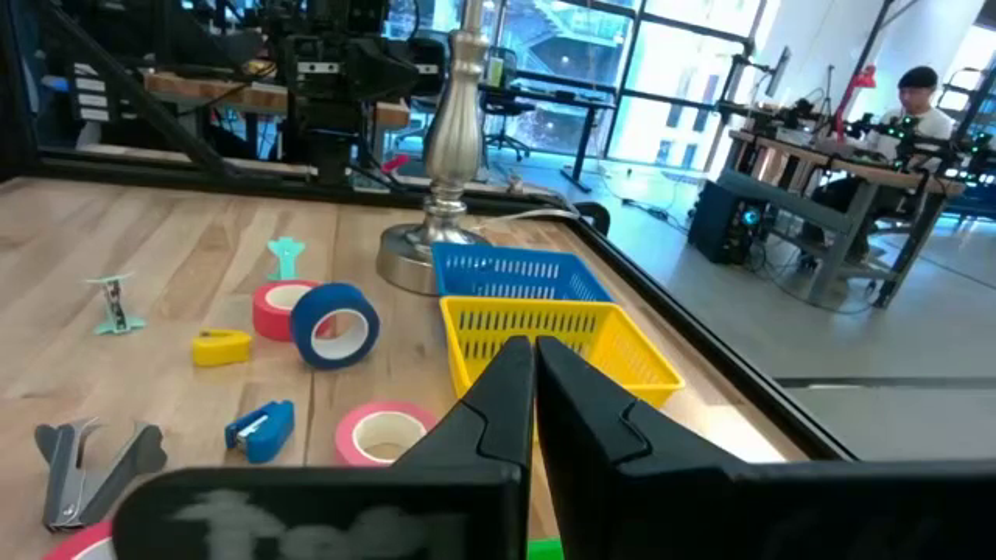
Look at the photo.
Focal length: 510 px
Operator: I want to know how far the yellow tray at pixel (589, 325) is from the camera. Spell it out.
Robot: Forty-three centimetres.
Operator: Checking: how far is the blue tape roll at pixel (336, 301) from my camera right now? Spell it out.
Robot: Thirty-six centimetres.
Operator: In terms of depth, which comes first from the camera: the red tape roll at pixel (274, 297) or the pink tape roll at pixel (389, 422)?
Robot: The pink tape roll.
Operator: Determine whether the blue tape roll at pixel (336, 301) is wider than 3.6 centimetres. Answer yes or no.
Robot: Yes.
